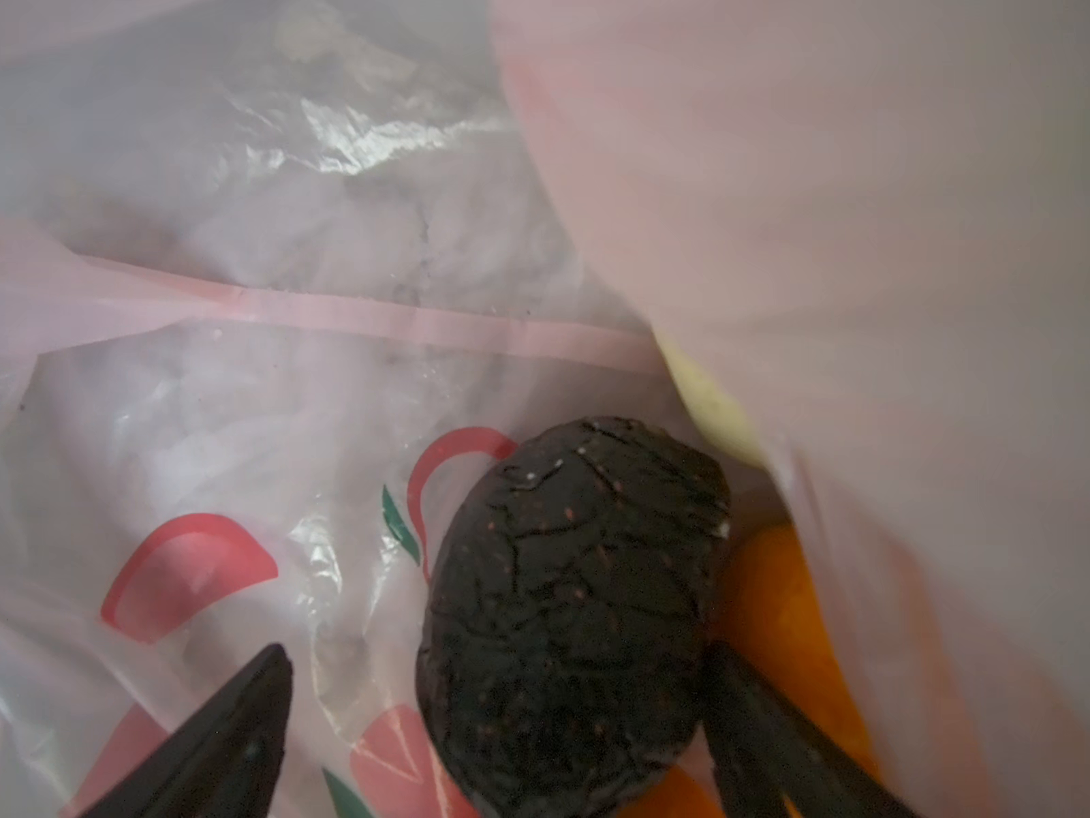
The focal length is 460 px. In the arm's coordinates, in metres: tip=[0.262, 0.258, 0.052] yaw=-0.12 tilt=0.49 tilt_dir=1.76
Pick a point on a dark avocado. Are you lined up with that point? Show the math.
Dark avocado: at (567, 602)
Spot straight below the gripper: (491, 665)
Error right in the image ≈ 0.015 m
Error up in the image ≈ 0.020 m
Image right, in the arm's axes = (cos(yaw), sin(yaw)) = (cos(-0.12), sin(-0.12)) = (0.993, -0.120)
Image up, in the arm's axes = (-sin(yaw), cos(yaw)) = (0.120, 0.993)
Move = error right × image right + error up × image up = 0.015 × (0.993, -0.120) + 0.020 × (0.120, 0.993) = (0.017, 0.018) m
Target = tip + move = (0.262, 0.258) + (0.017, 0.018) = (0.279, 0.276) m
Length of the move = √(0.017² + 0.018²) = 0.025 m
Lined up (within 0.02 m)? 0.025 ≥ 0.02, so no
